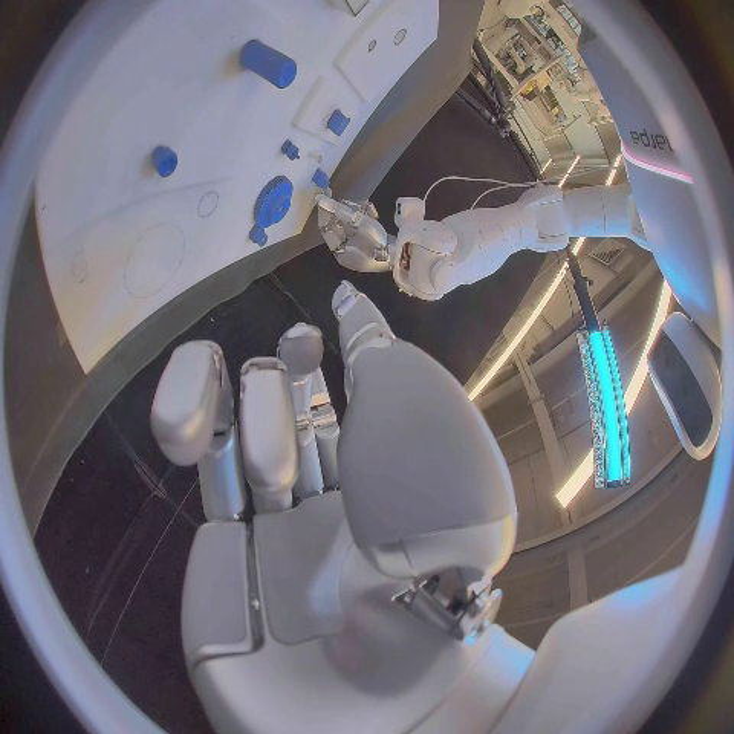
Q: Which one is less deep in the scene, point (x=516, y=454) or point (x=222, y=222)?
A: Point (x=222, y=222)
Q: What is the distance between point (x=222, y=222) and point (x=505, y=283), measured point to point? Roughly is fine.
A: 1540 mm
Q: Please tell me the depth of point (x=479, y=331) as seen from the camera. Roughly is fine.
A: 1249 mm
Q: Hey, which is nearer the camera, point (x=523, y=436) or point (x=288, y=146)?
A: Point (x=288, y=146)
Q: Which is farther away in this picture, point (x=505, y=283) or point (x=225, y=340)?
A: Point (x=505, y=283)
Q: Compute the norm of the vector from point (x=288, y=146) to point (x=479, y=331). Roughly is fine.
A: 1395 mm
